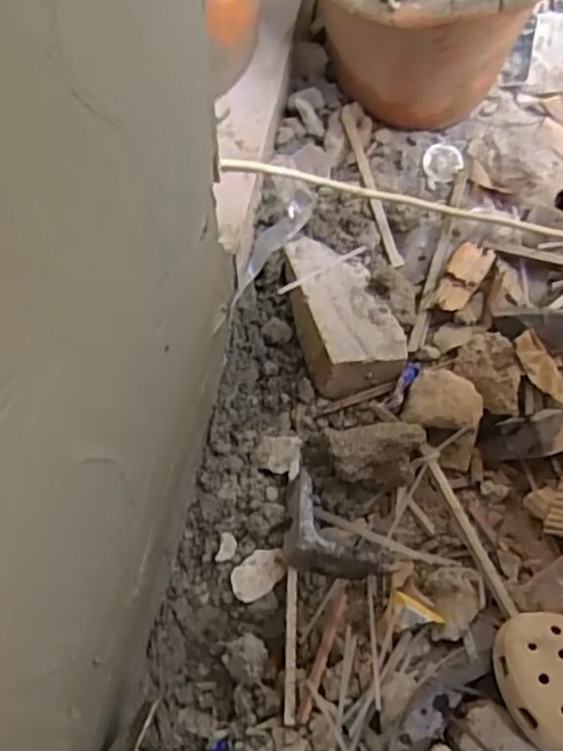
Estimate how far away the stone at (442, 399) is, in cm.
60.5
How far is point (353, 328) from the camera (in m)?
0.598
